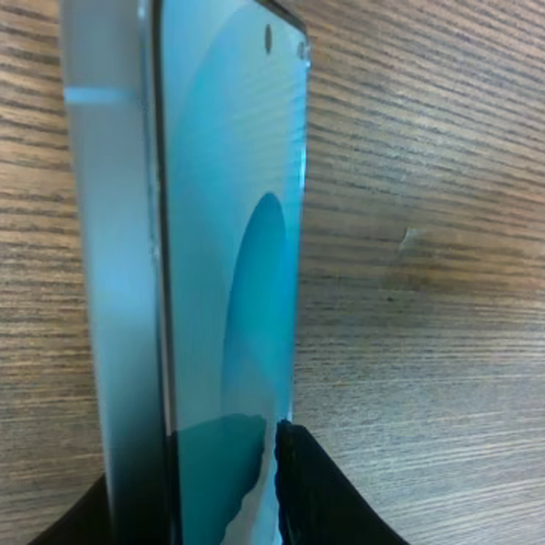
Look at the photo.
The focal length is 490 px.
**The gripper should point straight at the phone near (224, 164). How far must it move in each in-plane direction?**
About 0 cm to the left and 5 cm up.

